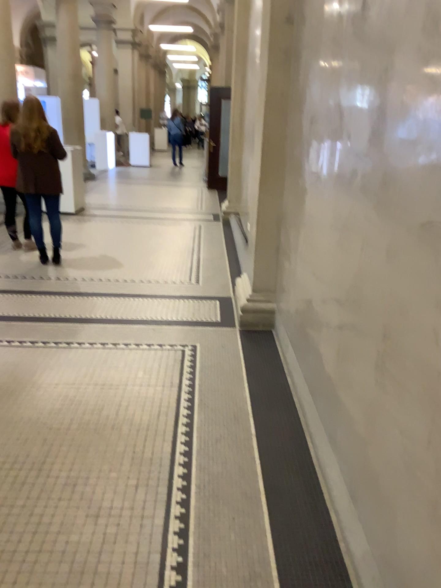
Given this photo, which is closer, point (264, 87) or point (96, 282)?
point (264, 87)

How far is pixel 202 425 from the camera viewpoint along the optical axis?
259 cm

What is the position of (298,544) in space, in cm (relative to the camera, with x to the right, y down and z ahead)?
(30, 97, 188)

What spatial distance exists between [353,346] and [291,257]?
3.88 ft

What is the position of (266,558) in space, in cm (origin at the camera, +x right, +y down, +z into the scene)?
(17, 98, 181)

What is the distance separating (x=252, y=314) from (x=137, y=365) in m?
1.05

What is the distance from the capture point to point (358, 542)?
5.53 ft

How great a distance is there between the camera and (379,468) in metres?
1.50

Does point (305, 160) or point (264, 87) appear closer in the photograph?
point (305, 160)

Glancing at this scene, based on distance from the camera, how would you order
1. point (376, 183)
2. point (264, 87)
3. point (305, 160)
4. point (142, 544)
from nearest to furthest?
1. point (376, 183)
2. point (142, 544)
3. point (305, 160)
4. point (264, 87)

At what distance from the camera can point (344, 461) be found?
1846 mm

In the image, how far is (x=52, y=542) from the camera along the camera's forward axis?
6.05 ft

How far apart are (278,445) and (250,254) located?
5.54 ft

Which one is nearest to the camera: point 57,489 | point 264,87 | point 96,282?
point 57,489

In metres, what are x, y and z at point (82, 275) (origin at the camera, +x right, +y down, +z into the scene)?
(-1.37, -0.16, 4.85)

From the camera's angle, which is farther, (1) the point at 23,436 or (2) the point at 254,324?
(2) the point at 254,324

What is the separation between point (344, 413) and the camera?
1.86 m

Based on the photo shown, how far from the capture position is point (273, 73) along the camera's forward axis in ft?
10.6

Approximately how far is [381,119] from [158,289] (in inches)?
127

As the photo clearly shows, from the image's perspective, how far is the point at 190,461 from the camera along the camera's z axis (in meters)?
2.31

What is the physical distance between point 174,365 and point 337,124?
1.85 metres

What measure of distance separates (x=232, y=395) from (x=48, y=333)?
1544mm

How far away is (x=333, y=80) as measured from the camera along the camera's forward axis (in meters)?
2.12
